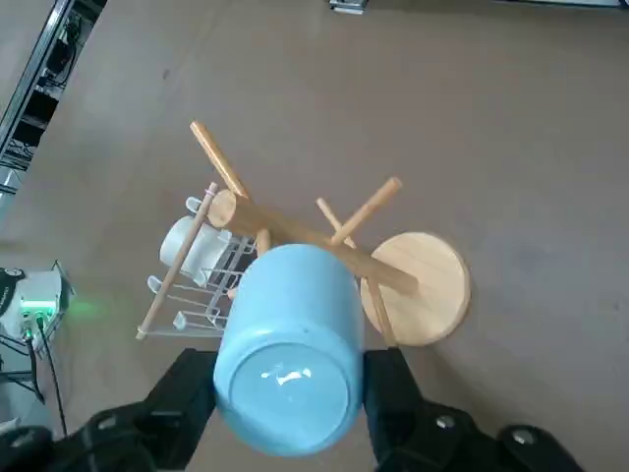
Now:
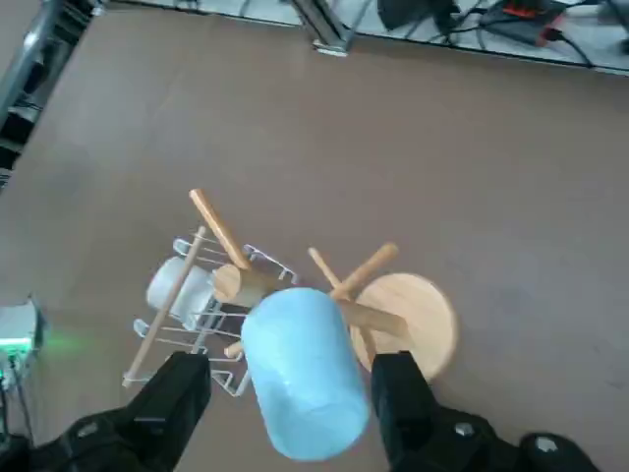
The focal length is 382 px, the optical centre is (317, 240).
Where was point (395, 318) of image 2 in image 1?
[406, 276]
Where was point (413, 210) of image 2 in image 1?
[427, 169]
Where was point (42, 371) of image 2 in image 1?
[67, 333]
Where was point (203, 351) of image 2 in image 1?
[217, 312]
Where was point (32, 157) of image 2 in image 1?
[56, 130]
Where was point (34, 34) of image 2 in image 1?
[58, 12]
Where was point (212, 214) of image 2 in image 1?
[213, 148]
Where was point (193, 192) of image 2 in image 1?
[193, 125]
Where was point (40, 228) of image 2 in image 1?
[64, 198]
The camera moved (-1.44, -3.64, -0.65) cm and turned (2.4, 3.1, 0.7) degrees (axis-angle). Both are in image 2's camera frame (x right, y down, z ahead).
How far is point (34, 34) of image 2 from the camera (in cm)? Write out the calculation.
In image 1: (58, 12)
Lens distortion: small
Corrected for the turn = (58, 12) rotated by (-2.4, -3.1, -0.7) degrees = (31, 28)
Disparity in y = 28 - 34 = -6 px, too small to triangulate
Estimated depth ≈ 217.2 cm
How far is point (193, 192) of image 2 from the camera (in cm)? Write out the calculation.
In image 1: (193, 125)
Lens distortion: small
Corrected for the turn = (193, 125) rotated by (-2.4, -3.1, -0.7) degrees = (170, 142)
Disparity in y = 142 - 192 = -50 px
Pixels from centre = 142 - 240 = -98 px
Depth = (focal length * move down - pixels from centre * move ahead) / disparity = (382 * (-3.64) - (-98) * (-0.65)) / (-50) = (-1390.48 - 63.7) / (-50) = -1454.18 / (-50) = 29.1 cm
